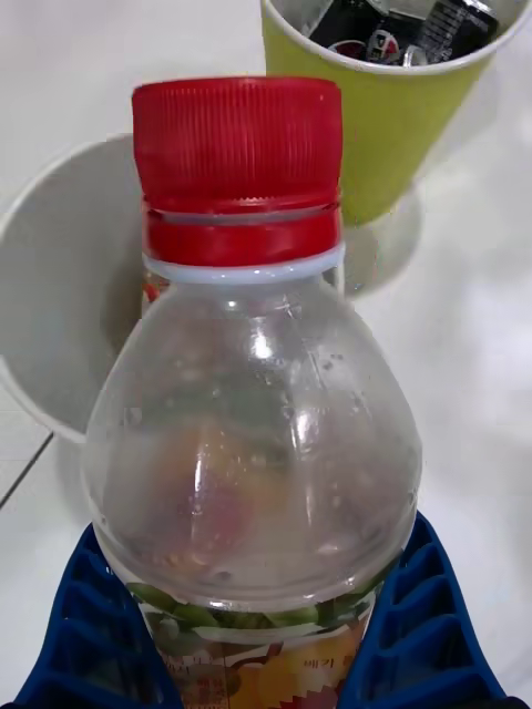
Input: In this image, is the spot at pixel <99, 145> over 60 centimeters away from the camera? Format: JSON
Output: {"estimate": false}
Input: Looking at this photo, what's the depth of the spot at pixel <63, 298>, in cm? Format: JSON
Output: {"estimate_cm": 30.0}
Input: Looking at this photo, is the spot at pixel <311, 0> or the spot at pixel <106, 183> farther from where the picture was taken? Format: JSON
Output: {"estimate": "spot at pixel <311, 0>"}
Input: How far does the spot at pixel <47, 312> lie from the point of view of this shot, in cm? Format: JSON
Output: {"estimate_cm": 28.2}
